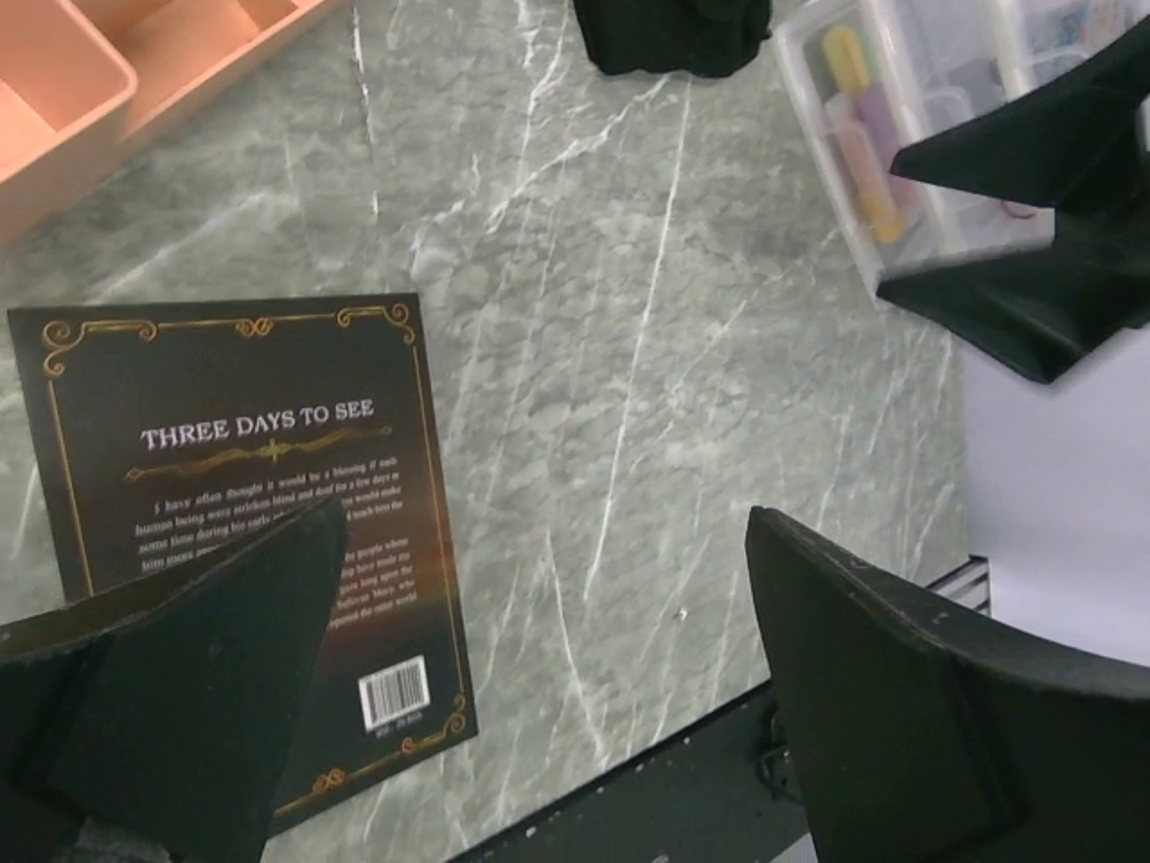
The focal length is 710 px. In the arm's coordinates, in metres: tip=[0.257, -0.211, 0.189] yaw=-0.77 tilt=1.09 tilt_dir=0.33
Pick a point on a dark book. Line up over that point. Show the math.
Dark book: at (193, 421)
Spot straight below the gripper: (286, 487)
Offset right in the image ≈ -0.034 m
Offset up in the image ≈ 0.025 m
Image right, in the arm's axes = (cos(yaw), sin(yaw)) = (cos(-0.77), sin(-0.77)) = (0.718, -0.696)
Image up, in the arm's axes = (-sin(yaw), cos(yaw)) = (0.696, 0.718)
Move = offset right × image right + offset up × image up = -0.034 × (0.718, -0.696) + 0.025 × (0.696, 0.718) = (-0.007, 0.042) m
Goal = tip + move = (0.257, -0.211) + (-0.007, 0.042) = (0.250, -0.169) m
Distance to move = √((-0.007)² + 0.042²) = 0.043 m
Lined up already (within 0.02 m)? 0.043 ≥ 0.02, so no
